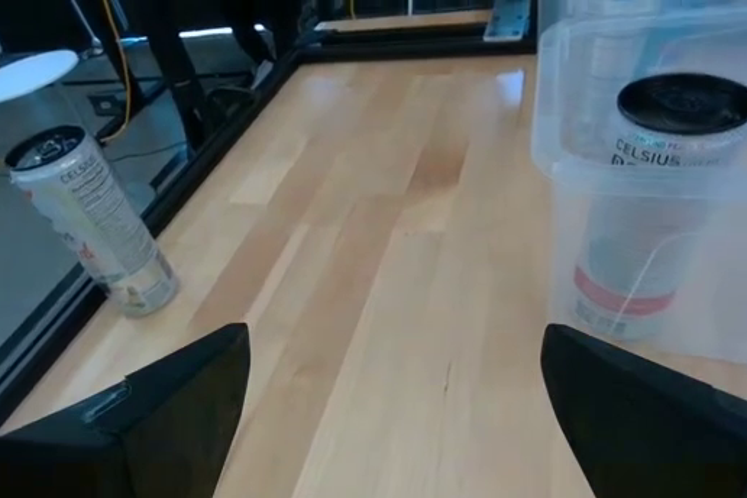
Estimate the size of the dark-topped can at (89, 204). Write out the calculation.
True size ≈ 15.9 cm
Edge pixels: (33, 136), (168, 298)
Size in the image = √((168 − 33)² + (298 − 136)²) = 211 px
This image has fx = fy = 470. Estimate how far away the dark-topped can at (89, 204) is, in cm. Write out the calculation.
Depth = focal length × true size ÷ size in the image = 470 × 15.9 ÷ 211 = 35.4 cm
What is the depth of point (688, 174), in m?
0.207
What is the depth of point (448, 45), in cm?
65.4
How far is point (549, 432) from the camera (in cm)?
27.6
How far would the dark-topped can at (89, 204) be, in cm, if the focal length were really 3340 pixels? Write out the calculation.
Depth = focal length × true size ÷ size in the image = 3340 × 15.9 ÷ 211 = 251.7 cm
